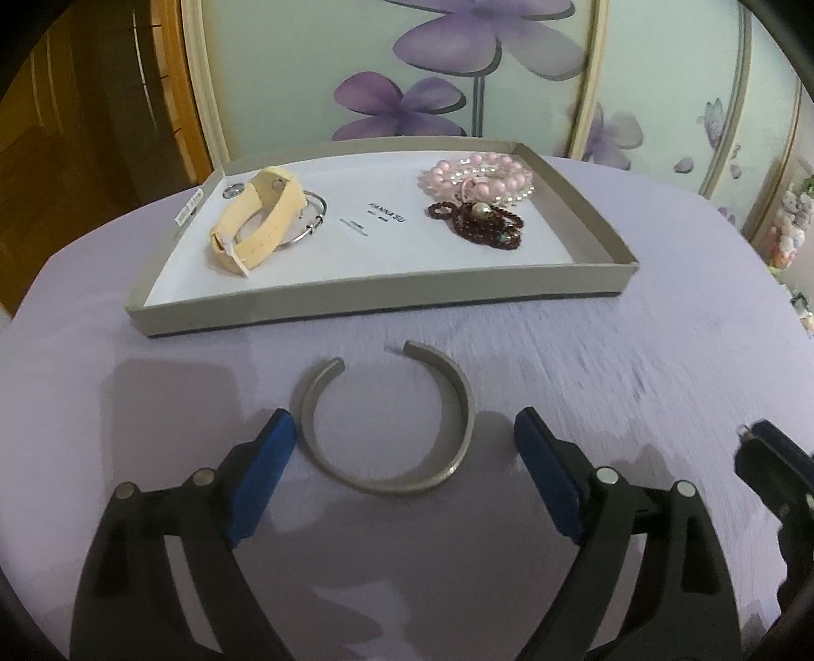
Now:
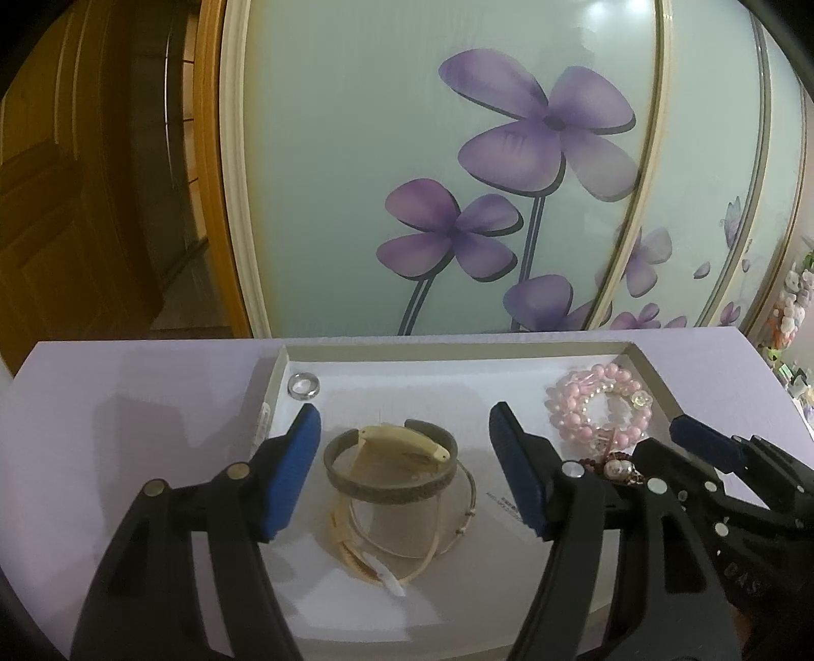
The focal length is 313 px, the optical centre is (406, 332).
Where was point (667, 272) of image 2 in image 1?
[641, 160]
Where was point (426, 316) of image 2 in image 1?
hidden
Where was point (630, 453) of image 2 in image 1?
[503, 210]
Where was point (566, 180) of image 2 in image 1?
[504, 61]
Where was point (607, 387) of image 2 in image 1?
[487, 170]
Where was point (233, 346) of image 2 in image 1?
[195, 189]
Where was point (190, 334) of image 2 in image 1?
hidden
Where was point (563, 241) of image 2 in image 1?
[512, 116]
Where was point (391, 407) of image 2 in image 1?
hidden
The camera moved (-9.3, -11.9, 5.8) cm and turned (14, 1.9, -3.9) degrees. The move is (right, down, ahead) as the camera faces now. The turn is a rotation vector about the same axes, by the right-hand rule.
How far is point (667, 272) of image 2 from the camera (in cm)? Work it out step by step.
In image 1: (641, 160)
Lens distortion: too large to triangulate
Estimated depth ≈ 71.3 cm
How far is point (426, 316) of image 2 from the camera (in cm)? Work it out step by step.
In image 1: hidden, so can't triangulate
Estimated depth ≈ 66.2 cm
